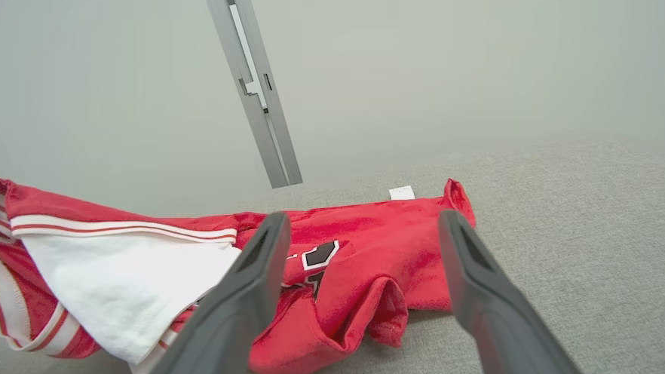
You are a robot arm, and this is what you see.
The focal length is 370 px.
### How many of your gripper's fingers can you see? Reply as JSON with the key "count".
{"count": 2}

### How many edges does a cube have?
Twelve edges

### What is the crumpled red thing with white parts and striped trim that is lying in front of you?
A piece of clothing, probably a jersey

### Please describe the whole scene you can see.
A crumpled red and white garment with striped trim lies on a grey, textured surface. Behind it is a plain pale backdrop with a slanted metallic strip, and two dark gripper fingers reach in from the bottom.

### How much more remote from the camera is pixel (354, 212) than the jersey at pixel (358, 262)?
13.0 centimeters

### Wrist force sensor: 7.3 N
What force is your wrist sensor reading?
My wrist force sensor is reading 7.3 N.

